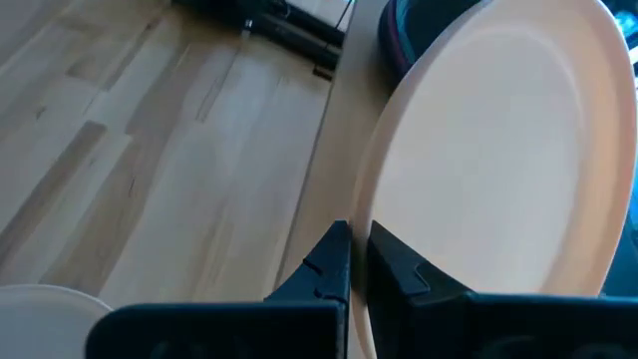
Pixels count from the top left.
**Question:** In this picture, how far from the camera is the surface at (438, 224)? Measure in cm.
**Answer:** approx. 14.0 cm

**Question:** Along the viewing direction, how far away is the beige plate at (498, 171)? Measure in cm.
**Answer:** approx. 15.7 cm

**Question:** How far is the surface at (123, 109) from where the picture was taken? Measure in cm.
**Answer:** approx. 34.2 cm

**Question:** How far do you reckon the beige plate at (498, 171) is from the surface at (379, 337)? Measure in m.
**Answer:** approx. 0.114 m

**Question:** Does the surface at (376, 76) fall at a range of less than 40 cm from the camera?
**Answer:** yep

